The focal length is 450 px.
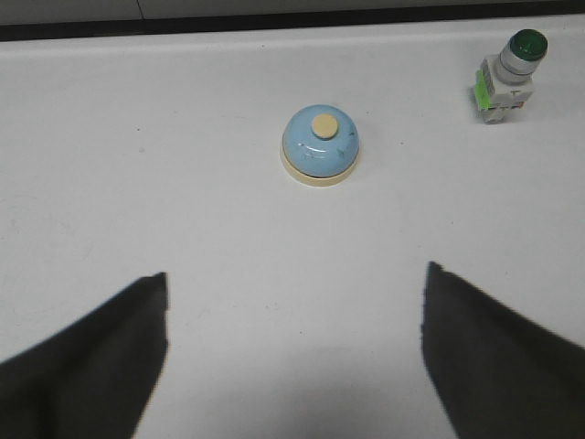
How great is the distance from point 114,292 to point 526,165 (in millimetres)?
335

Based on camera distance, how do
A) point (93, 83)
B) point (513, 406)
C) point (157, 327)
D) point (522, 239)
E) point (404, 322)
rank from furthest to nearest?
point (93, 83) > point (522, 239) > point (404, 322) > point (157, 327) > point (513, 406)

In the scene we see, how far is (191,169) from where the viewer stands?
0.359 meters

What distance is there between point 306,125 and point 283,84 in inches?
3.02

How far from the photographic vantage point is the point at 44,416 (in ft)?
0.211

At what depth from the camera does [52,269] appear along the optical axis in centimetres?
32.4

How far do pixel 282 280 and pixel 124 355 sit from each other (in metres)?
0.244

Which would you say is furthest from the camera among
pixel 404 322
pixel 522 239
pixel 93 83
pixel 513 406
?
pixel 93 83

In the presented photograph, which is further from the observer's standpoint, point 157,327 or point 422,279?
point 422,279

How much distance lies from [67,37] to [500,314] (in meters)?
0.432

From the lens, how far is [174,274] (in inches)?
12.84

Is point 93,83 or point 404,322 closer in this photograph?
point 404,322

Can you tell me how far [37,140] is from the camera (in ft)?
1.191

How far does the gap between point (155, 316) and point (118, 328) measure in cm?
1.5

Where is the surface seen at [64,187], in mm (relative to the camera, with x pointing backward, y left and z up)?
(-349, 177, 9)

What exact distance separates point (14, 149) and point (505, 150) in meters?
0.398

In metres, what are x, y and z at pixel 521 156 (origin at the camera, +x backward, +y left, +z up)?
(-0.373, -0.188, 0.035)

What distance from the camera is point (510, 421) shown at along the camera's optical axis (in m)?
0.077

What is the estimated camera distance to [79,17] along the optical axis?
0.397 metres

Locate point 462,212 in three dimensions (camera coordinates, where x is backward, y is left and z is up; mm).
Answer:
(-353, -132, -11)

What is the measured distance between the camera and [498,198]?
358 mm

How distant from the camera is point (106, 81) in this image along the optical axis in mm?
387

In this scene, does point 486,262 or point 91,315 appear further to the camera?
point 486,262
